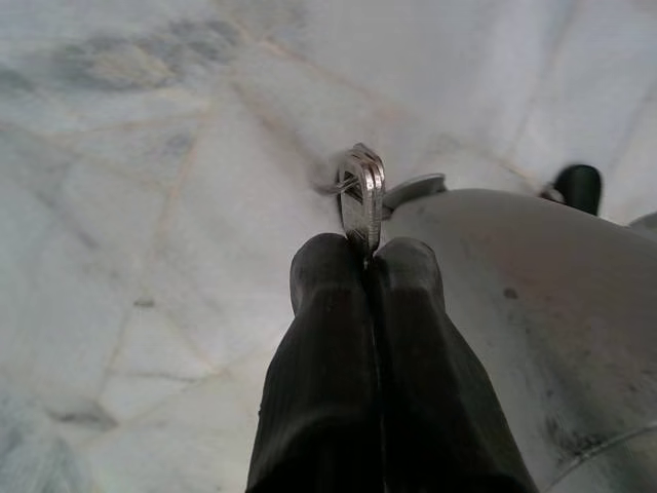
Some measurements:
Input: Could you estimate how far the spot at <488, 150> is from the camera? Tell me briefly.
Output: About 23.5 inches from the camera.
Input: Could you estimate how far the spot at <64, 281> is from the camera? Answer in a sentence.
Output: The depth is 25.9 inches.
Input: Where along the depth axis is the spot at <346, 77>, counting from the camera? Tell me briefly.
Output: About 22.8 inches.
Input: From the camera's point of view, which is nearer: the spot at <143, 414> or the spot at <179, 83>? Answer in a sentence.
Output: The spot at <179, 83> sits closer.
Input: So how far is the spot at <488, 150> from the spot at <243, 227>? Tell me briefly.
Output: Around 14.8 inches.
